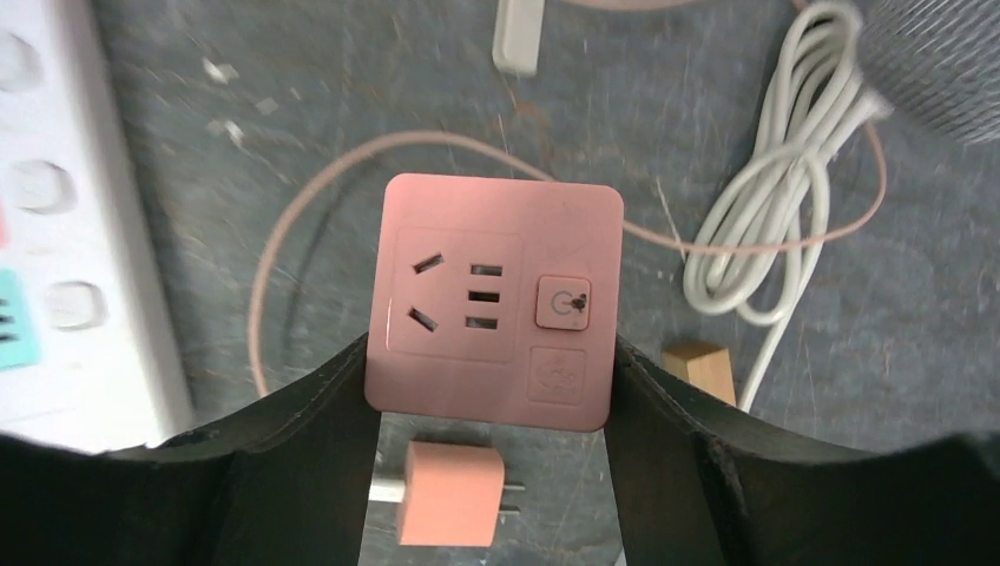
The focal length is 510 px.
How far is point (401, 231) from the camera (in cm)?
12.4
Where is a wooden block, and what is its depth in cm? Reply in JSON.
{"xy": [696, 360], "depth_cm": 25.5}
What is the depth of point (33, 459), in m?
0.038
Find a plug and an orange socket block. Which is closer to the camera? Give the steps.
Plug: at (494, 297), depth: about 12.2 cm
Orange socket block: at (449, 507), depth: about 22.4 cm
Compare the depths: 12.2 < 22.4
Answer: plug
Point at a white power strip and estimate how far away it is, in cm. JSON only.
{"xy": [92, 376], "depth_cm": 18.2}
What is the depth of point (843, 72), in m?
0.253
